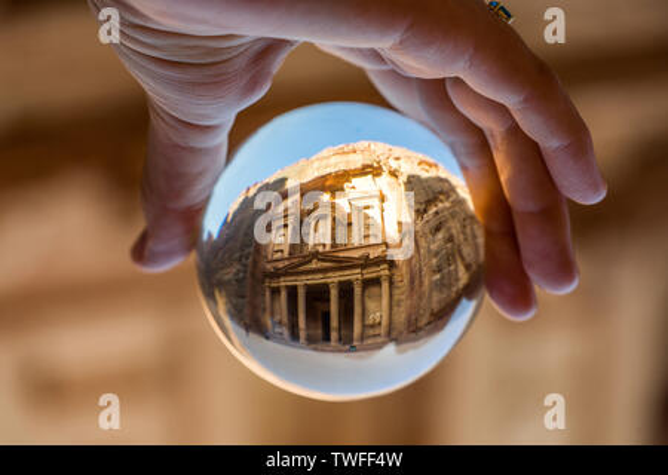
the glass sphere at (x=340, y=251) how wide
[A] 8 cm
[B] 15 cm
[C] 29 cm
[A] 8 cm
